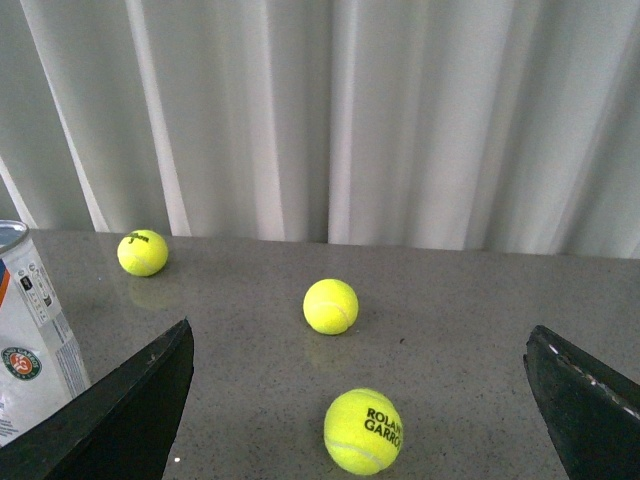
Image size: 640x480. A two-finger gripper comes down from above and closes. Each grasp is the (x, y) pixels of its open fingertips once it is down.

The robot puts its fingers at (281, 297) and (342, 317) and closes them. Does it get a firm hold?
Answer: No

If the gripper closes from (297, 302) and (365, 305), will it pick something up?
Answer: Yes

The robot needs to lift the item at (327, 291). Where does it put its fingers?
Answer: [[295, 307], [366, 312]]

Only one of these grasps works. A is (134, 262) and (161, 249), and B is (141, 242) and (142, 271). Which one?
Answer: B

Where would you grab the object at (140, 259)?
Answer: [[119, 268], [174, 244]]

